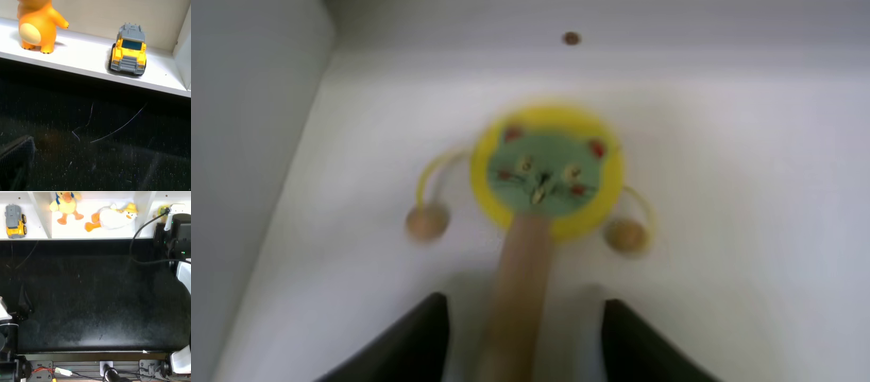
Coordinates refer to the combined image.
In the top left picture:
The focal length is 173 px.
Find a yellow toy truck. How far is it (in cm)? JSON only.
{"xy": [129, 49], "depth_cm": 28.3}
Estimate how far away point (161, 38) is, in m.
0.428
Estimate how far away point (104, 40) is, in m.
0.435
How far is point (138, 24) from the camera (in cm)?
41.9
